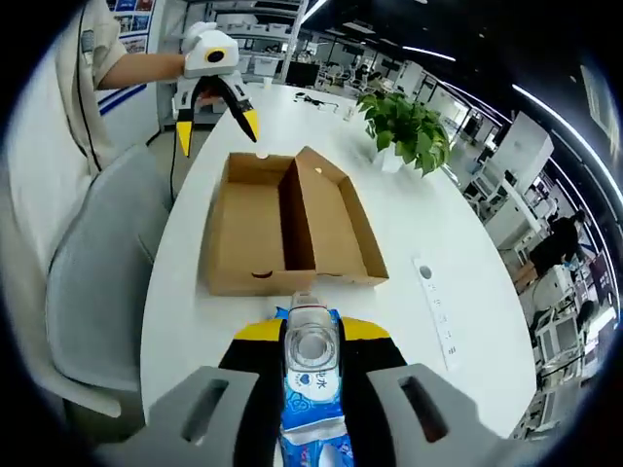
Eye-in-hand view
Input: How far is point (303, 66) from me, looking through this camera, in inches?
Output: I'd say 82.6 in.
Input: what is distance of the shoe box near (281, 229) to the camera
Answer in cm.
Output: 42.5 cm.
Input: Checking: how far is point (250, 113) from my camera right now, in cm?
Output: Maybe 25.0 cm.
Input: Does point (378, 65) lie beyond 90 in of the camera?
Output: Yes.
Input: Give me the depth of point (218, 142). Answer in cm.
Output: 58.8 cm, roughly.
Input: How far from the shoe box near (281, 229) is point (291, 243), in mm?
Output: Straight line: 51 mm.
